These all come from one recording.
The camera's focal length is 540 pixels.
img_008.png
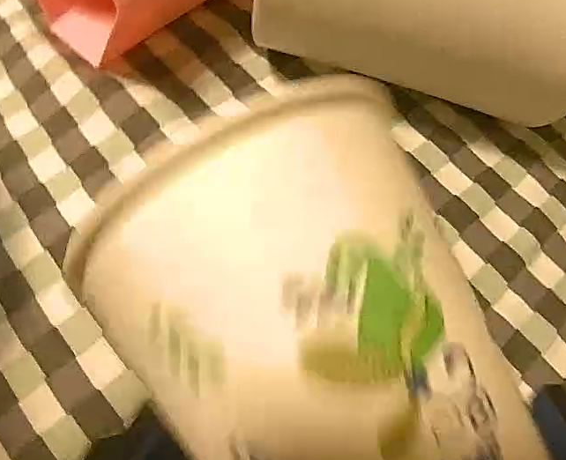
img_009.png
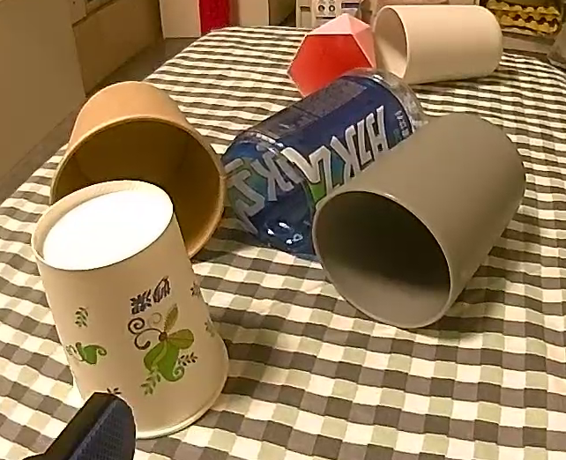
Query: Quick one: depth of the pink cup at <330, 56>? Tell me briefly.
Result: 0.406 meters or so.
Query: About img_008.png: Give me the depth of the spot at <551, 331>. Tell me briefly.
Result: It's about 0.139 meters away.
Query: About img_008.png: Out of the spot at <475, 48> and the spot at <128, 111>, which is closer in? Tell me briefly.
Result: The spot at <475, 48>, it seems.
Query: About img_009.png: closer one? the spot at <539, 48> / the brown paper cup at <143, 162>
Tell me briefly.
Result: That's the brown paper cup at <143, 162>.
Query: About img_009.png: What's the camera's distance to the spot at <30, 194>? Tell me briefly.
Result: Depth: 0.352 meters.
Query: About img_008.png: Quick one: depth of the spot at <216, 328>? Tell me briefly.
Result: 0.078 meters, roughly.
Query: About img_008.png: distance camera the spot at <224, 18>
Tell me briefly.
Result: Depth: 0.184 meters.
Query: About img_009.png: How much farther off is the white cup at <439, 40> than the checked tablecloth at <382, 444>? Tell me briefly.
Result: It's 0.225 meters farther away.
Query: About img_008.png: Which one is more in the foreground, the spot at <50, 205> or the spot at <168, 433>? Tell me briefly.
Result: The spot at <168, 433>, it seems.
